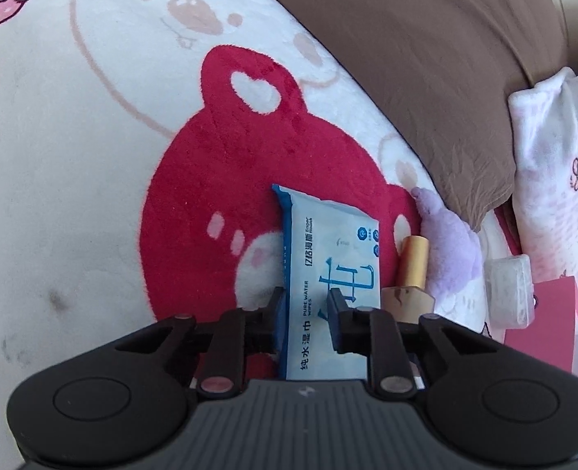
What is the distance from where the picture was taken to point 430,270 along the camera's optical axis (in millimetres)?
235

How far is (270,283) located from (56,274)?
0.111 meters

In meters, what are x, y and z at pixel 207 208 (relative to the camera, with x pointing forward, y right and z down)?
(0.154, -0.042, -0.013)

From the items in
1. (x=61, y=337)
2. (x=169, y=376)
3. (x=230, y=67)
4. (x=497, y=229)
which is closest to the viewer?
(x=169, y=376)

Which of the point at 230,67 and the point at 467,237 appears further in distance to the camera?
the point at 467,237

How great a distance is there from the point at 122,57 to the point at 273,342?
6.81 inches

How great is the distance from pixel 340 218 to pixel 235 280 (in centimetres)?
6.8

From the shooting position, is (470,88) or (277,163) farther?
(470,88)

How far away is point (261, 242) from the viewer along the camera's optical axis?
168 millimetres

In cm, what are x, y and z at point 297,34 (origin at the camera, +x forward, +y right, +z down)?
(22.0, 0.5, -17.0)

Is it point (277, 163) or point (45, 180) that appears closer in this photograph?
point (45, 180)

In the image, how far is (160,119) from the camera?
0.486ft

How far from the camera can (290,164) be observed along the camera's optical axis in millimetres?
190

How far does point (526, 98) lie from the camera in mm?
215

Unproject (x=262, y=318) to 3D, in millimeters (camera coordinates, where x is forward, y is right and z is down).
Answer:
(107, -10, 30)

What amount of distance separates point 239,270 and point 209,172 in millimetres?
55

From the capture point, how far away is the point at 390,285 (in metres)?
0.223

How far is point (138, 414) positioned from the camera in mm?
50

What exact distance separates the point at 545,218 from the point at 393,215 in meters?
0.254

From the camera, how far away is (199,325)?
96 millimetres

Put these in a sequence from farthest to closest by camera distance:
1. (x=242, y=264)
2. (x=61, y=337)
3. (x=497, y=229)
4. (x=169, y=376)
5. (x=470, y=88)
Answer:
(x=497, y=229)
(x=470, y=88)
(x=242, y=264)
(x=61, y=337)
(x=169, y=376)

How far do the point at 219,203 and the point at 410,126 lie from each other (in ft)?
0.638

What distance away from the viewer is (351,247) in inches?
6.72
